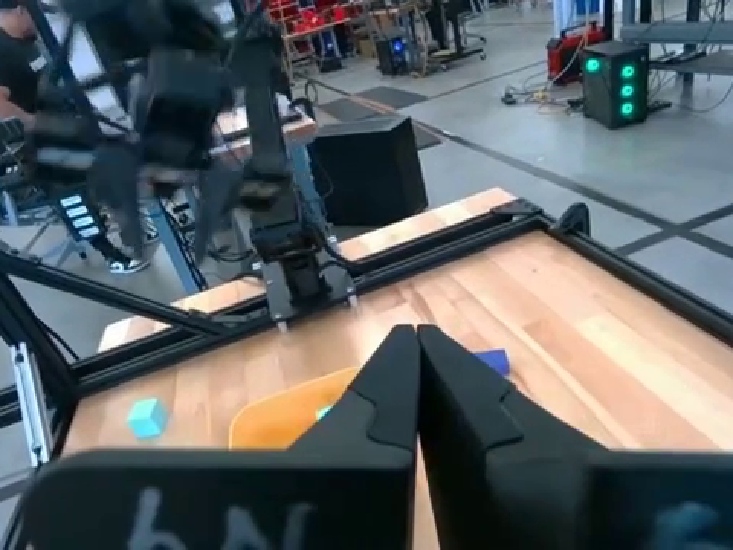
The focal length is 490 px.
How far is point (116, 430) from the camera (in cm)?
59.2
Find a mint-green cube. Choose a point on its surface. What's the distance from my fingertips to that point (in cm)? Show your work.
Where the fingertips would meet: pixel (412, 355), depth ≈ 10.9 cm
Mint-green cube: pixel (147, 414), depth ≈ 55.8 cm
Forward = object depth - fingertip depth = 55.8 - 10.9 = 44.9 cm
Right of the fingertips ≈ -25.8 cm
Down from the fingertips ≈ 14.5 cm
Straight-line distance = √(forward² + right² + down²) = √(44.9² + (-25.8)² + 14.5²) = 53.8 cm
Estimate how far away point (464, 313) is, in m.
0.62
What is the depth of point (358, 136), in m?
2.53
